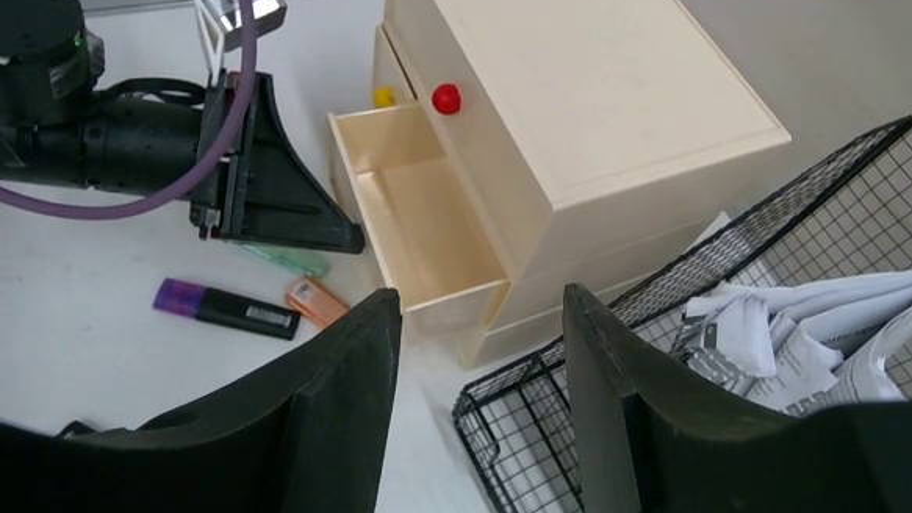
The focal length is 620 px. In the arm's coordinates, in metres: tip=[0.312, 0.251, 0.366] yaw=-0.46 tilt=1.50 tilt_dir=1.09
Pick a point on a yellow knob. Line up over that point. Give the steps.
Yellow knob: pixel (384, 96)
Spot straight below the gripper: (419, 431)
Error right in the picture ≈ -0.032 m
Error up in the picture ≈ 0.276 m
Picture right, in the arm's axes = (cos(yaw), sin(yaw)) = (cos(-0.46), sin(-0.46)) = (0.896, -0.444)
Picture up, in the arm's axes = (-sin(yaw), cos(yaw)) = (0.444, 0.896)
Move = error right × picture right + error up × picture up = -0.032 × (0.896, -0.444) + 0.276 × (0.444, 0.896) = (0.094, 0.262) m
Goal = tip + move = (0.312, 0.251) + (0.094, 0.262) = (0.406, 0.513) m
Distance to move = √(0.094² + 0.262²) = 0.278 m
Lined up before moving (within 0.02 m)? 0.278 ≥ 0.02, so no
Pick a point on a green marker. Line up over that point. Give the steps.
Green marker: pixel (283, 260)
Spot straight below the gripper: (419, 431)
Error right in the picture ≈ -0.092 m
Error up in the picture ≈ 0.197 m
Picture right, in the arm's axes = (cos(yaw), sin(yaw)) = (cos(-0.46), sin(-0.46)) = (0.896, -0.444)
Picture up, in the arm's axes = (-sin(yaw), cos(yaw)) = (0.444, 0.896)
Move = error right × picture right + error up × picture up = -0.092 × (0.896, -0.444) + 0.197 × (0.444, 0.896) = (0.005, 0.217) m
Goal = tip + move = (0.312, 0.251) + (0.005, 0.217) = (0.317, 0.468) m
Distance to move = √(0.005² + 0.217²) = 0.217 m
Lined up before moving (within 0.02 m)? 0.217 ≥ 0.02, so no
